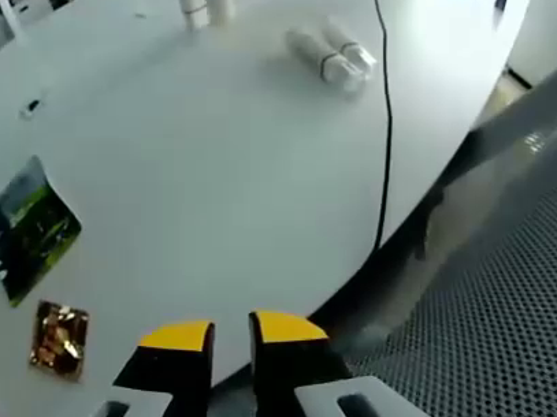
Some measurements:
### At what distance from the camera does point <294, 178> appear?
about 244 millimeters

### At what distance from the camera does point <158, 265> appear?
about 207 millimeters

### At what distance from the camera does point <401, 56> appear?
about 338 millimeters

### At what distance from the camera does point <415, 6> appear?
about 446 millimeters

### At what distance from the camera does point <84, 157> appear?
about 260 millimeters

